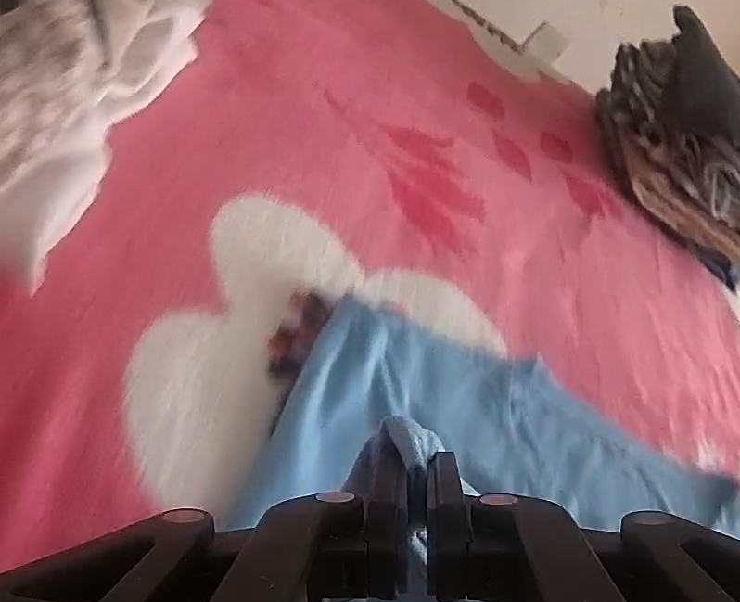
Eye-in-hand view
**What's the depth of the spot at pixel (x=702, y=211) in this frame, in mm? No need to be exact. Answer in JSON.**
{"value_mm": 647}

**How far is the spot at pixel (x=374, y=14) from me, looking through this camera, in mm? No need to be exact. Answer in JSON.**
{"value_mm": 592}

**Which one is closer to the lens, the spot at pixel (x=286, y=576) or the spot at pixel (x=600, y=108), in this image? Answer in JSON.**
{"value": "spot at pixel (x=286, y=576)"}

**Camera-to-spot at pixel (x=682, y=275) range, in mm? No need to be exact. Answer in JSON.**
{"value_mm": 651}

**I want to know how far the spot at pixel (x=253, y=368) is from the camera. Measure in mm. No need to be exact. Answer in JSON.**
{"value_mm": 305}

